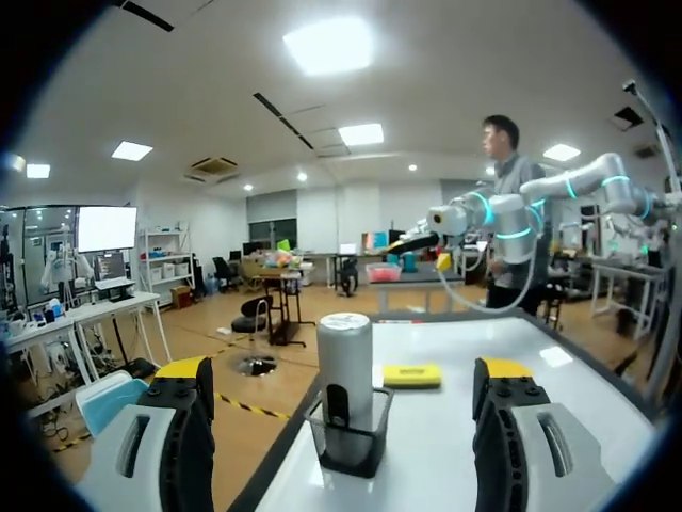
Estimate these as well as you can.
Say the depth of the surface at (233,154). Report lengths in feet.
Estimated at 10.0 ft.
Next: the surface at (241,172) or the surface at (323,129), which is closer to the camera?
The surface at (323,129) is nearer the lens.
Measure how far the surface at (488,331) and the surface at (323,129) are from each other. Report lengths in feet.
I get 10.2 ft.
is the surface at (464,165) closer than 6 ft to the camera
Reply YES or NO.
NO.
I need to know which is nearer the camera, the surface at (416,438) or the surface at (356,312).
The nearer one is the surface at (416,438).
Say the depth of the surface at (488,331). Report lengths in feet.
It's about 1.8 ft away.
